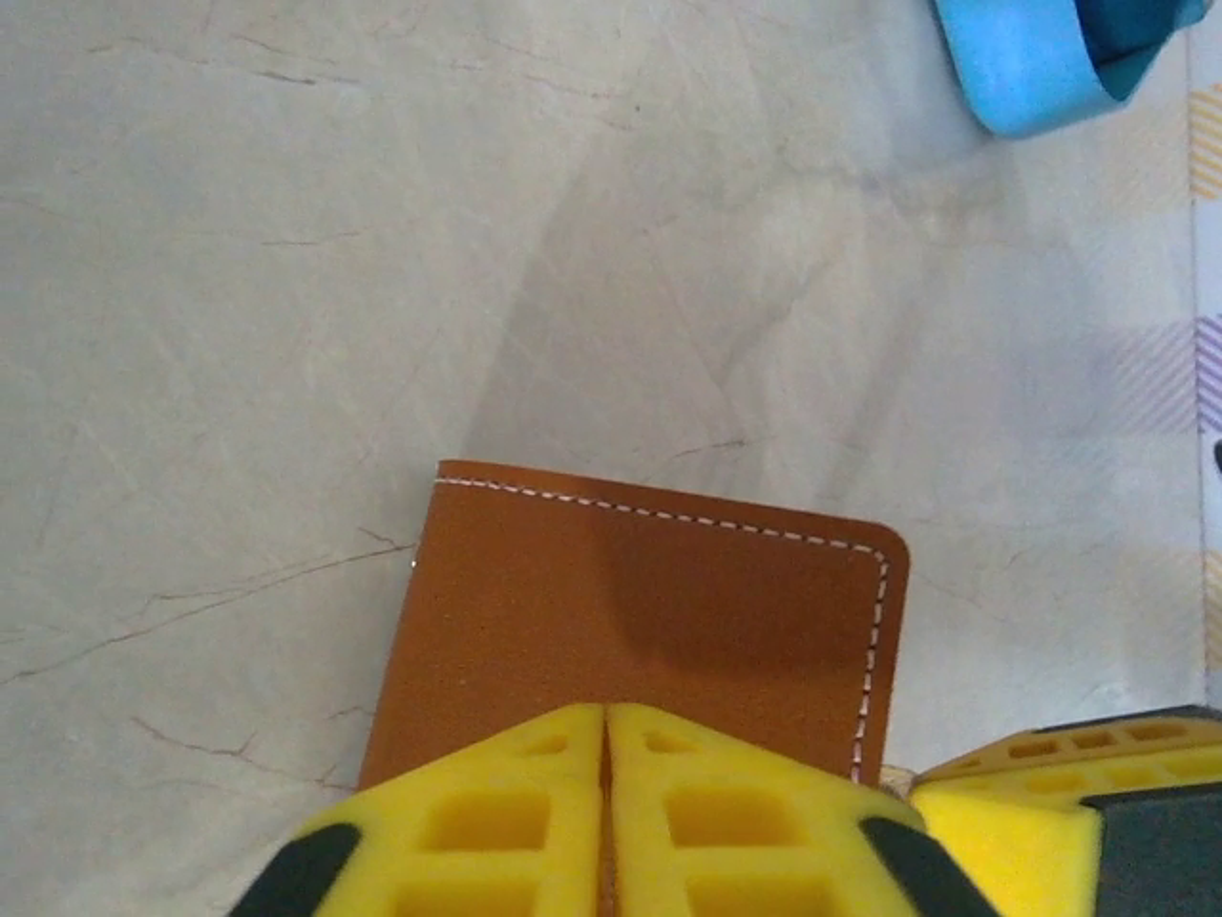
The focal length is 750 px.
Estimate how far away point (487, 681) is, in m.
0.11
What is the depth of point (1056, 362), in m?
0.34
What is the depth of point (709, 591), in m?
0.10
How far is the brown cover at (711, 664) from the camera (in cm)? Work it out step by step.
True size ≈ 7.3 cm
Endpoints: (401, 621), (891, 689)
Size in the image = √((891 − 401)² + (689 − 621)²) = 495 px
Depth = focal length × true size / size in the image = 750 × 7.3 / 495 = 11.1 cm
